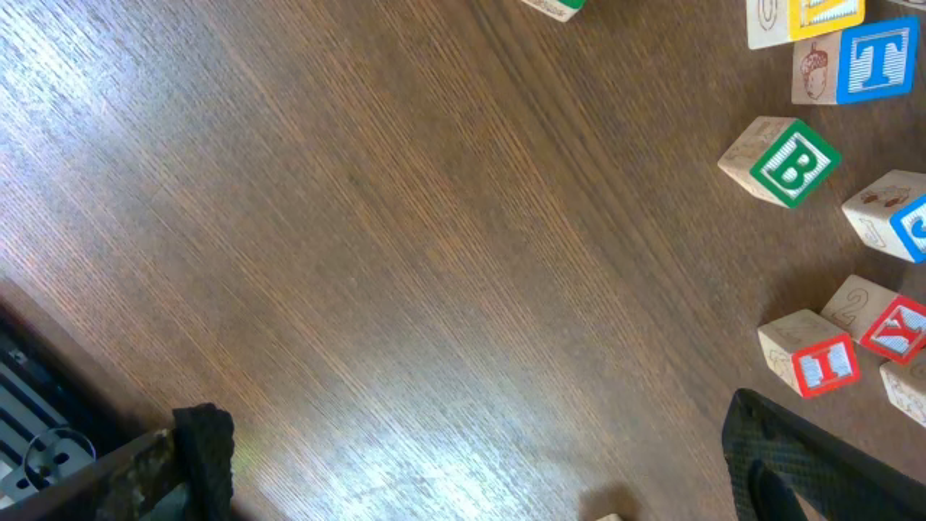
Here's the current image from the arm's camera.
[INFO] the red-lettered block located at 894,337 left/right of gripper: Right.
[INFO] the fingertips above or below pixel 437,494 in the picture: Above.
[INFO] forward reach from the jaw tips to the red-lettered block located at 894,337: 0.13 m.
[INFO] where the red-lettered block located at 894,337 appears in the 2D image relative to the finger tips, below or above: Above.
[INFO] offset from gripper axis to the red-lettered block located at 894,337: Right by 0.22 m and down by 0.07 m.
